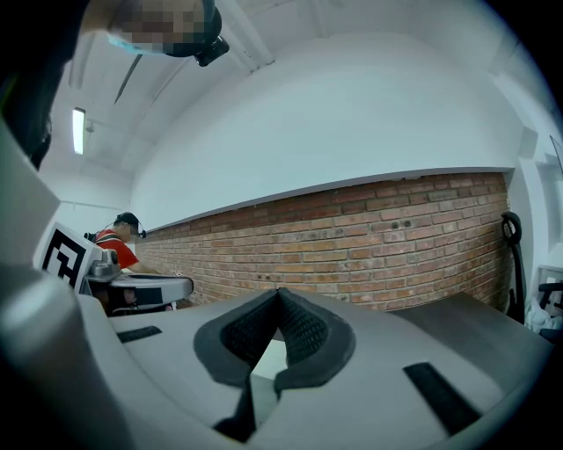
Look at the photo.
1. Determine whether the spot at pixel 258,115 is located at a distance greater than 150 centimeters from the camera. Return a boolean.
False
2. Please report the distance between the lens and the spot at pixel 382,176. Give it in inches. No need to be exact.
20
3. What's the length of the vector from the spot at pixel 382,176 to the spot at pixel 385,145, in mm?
152
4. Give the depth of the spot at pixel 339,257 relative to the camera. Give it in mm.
644
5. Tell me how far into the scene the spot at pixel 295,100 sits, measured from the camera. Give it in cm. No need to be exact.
66
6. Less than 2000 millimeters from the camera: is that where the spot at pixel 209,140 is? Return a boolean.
True
